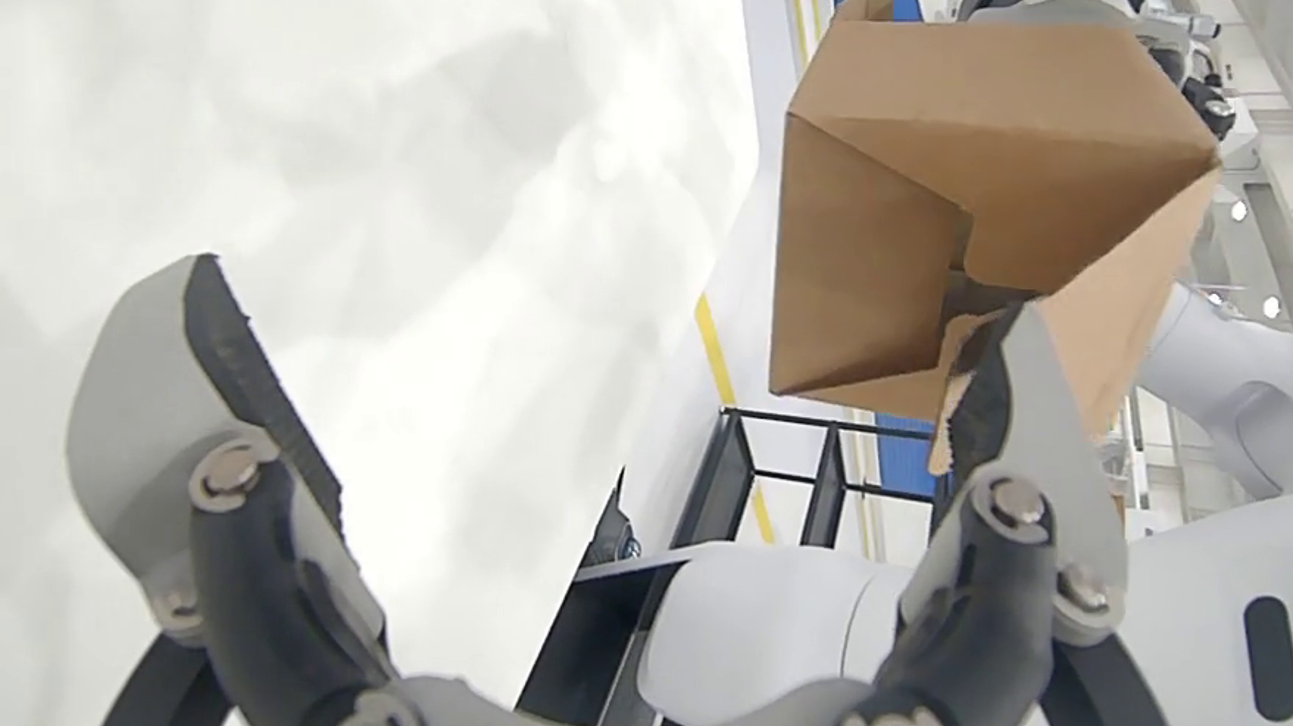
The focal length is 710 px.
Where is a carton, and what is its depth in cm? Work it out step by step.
Location: (959, 171)
Edge pixels: (782, 176), (1189, 248)
Apparent span = √((1189 - 782)² + (248 - 176)²) = 413 px
Physical span ≈ 8.1 cm
Distance = focal length × physical span / apparent span = 710 × 8.1 / 413 = 13.9 cm
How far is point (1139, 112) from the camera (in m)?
0.140
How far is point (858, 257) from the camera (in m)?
0.165
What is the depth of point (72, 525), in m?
0.190
